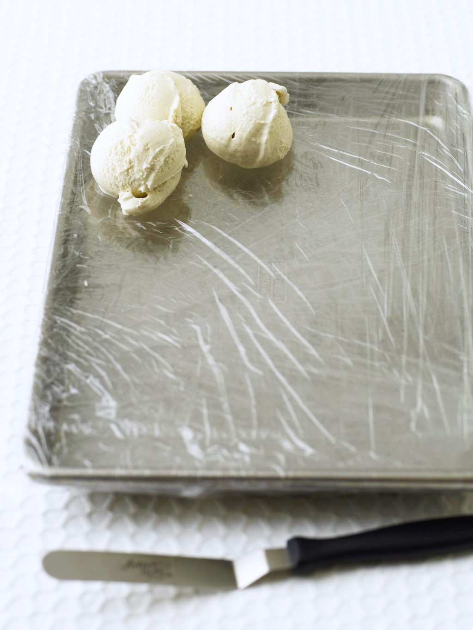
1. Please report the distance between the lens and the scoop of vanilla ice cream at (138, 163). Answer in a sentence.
In this image, the depth of the scoop of vanilla ice cream at (138, 163) is roughly 57.8cm.
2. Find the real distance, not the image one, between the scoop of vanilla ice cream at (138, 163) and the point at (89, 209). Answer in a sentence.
The direct distance between the scoop of vanilla ice cream at (138, 163) and the point at (89, 209) works out to 4.9cm.
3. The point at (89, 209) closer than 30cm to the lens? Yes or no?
No.
